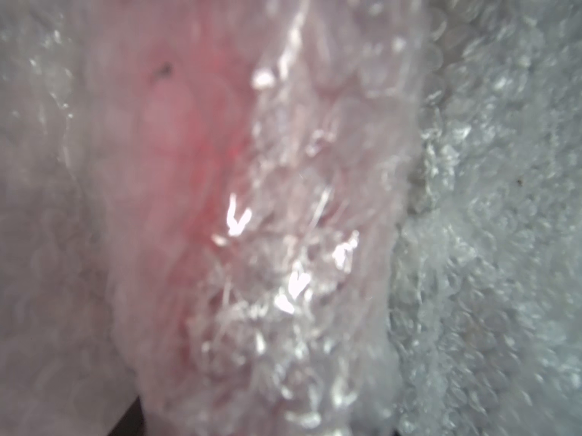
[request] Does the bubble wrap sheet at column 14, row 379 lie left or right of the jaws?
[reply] left
